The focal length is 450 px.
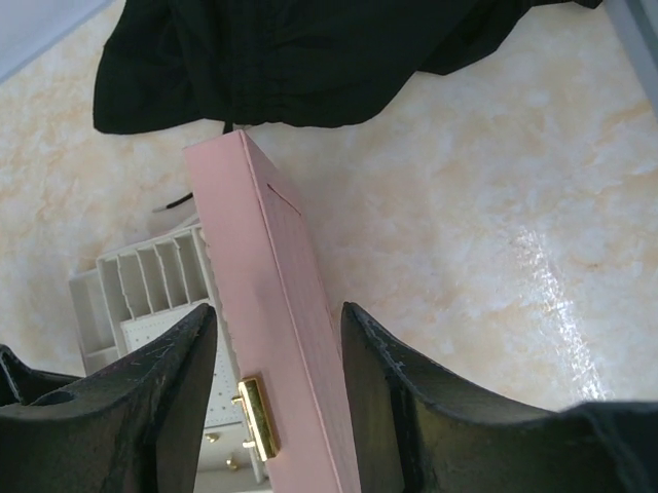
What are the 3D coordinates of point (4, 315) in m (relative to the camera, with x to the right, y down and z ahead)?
(-0.410, 0.088, 0.523)

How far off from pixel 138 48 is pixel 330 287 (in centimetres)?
30.8

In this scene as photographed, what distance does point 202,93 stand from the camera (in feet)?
1.352

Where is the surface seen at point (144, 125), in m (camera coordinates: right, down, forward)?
(-0.195, -0.128, 0.454)

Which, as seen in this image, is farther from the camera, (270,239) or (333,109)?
(333,109)

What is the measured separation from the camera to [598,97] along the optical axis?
36.3 centimetres

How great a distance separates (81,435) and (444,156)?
379 millimetres

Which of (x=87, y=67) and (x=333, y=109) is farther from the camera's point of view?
(x=87, y=67)

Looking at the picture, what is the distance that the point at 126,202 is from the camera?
0.472 metres

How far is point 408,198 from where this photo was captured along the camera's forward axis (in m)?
0.400

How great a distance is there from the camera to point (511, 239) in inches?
14.99

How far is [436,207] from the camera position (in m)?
0.395

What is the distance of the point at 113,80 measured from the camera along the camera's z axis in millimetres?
442

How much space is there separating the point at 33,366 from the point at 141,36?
16.08 inches

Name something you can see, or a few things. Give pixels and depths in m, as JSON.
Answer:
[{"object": "black cloth", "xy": [307, 57], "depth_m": 0.350}]

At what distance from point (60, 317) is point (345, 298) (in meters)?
0.348

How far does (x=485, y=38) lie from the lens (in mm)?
352

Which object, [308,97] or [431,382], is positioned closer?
[431,382]
